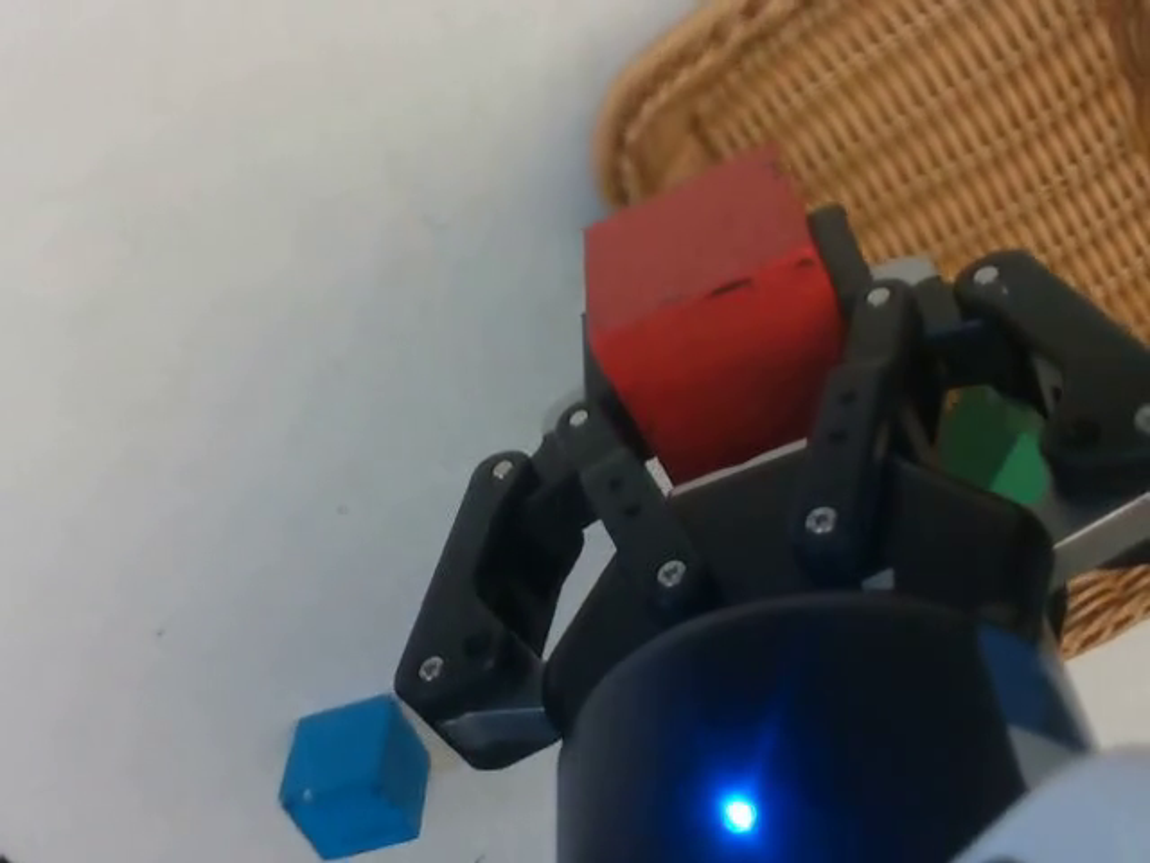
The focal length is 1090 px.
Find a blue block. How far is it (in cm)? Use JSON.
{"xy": [353, 790], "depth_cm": 49.5}
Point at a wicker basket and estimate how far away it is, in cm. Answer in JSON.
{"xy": [973, 126], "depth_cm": 37.2}
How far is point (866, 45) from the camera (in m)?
0.36
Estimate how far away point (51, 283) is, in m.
0.41
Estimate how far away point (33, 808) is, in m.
0.57
